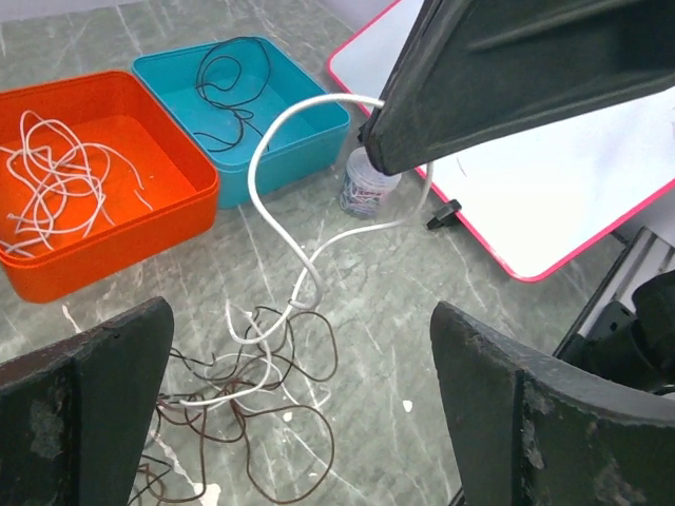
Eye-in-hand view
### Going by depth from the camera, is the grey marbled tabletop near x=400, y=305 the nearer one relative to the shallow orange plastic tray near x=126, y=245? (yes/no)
no

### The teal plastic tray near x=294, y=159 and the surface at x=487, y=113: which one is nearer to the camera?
the surface at x=487, y=113

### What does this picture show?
A dark gripper is lifting a white cord from a tangle of white and brown cords on a grey marbled surface, with an orange bin, a teal bin and a white board nearby.

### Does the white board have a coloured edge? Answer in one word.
Yes

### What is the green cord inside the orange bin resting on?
The cord there is white, resting on the bin's bottom.

